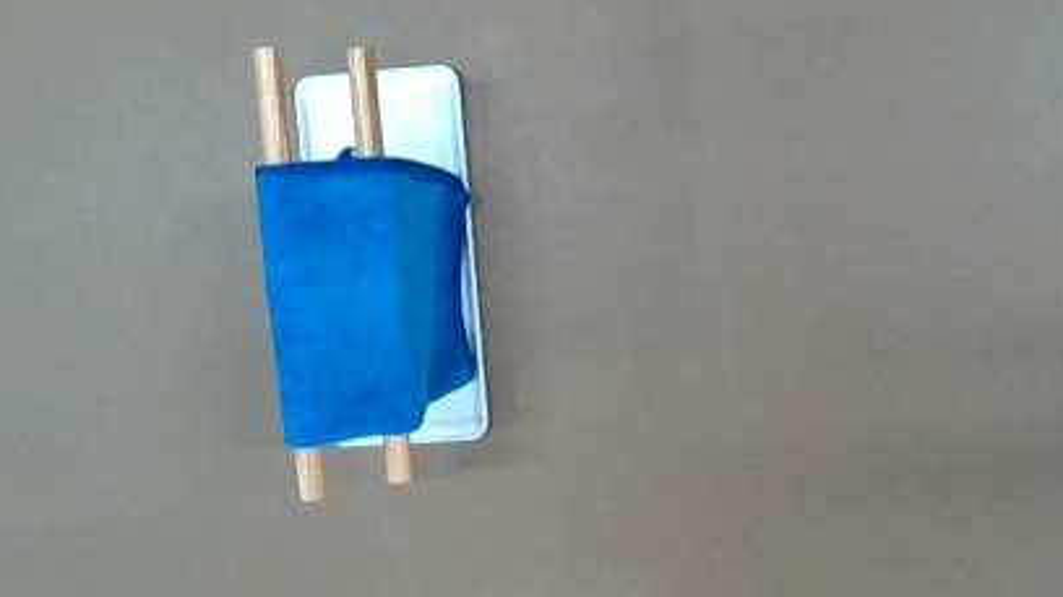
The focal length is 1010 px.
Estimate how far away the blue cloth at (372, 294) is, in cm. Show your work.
True span ≈ 15.1 cm
Endpoints: (358, 156), (387, 434)
Apparent span = √((387 - 358)² + (434 - 156)²) = 280 px
Depth = focal length · true span / apparent span = 1010 · 15.1 / 280 = 54.5 cm
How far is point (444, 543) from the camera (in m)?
0.677
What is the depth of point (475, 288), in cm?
65.3
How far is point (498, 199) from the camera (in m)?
0.651
